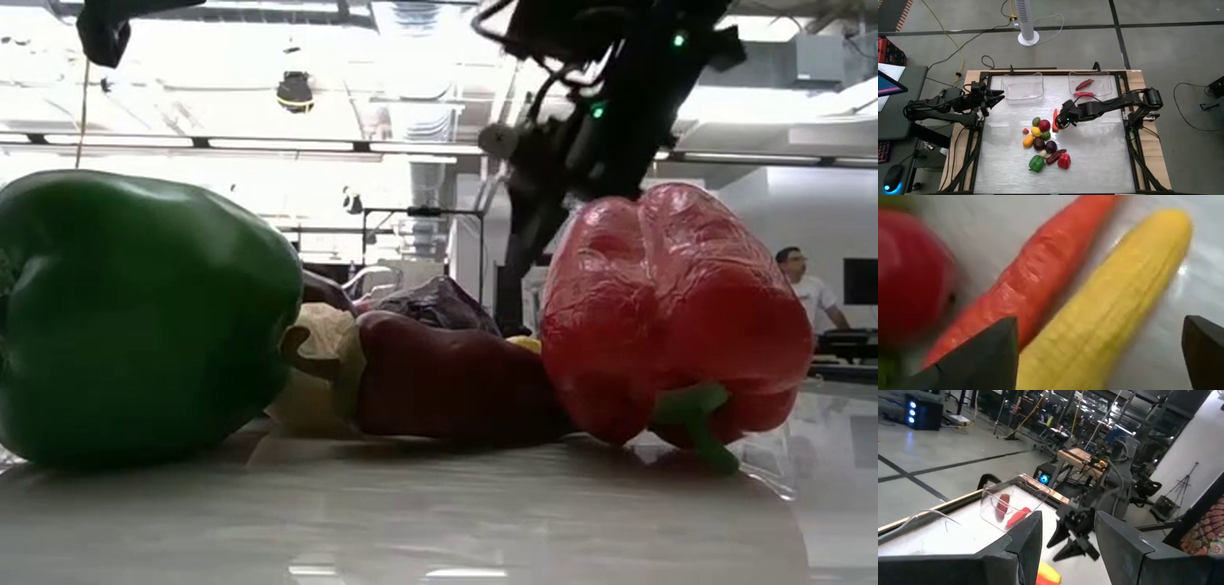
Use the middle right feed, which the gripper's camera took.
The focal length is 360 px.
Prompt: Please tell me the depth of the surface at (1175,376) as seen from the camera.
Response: It's about 6.7 inches away.

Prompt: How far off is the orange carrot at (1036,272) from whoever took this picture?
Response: 6.6 inches, roughly.

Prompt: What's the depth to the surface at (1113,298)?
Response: Looks like 5.9 inches.

